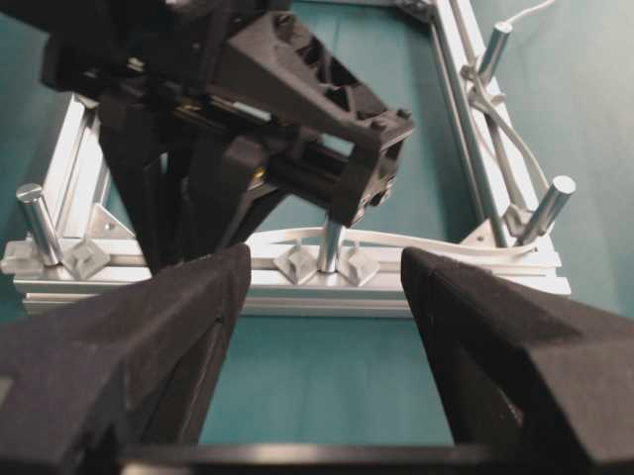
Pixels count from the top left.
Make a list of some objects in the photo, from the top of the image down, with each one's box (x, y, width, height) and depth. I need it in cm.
- silver aluminum frame: [14, 0, 557, 318], 38.5 cm
- silver metal peg: [478, 22, 35, 63], 44.2 cm
- white cable: [472, 75, 78, 116], 44.8 cm
- silver metal peg: [518, 176, 59, 68], 33.4 cm
- silver metal peg: [16, 184, 46, 82], 29.6 cm
- silver metal peg: [317, 219, 29, 54], 32.6 cm

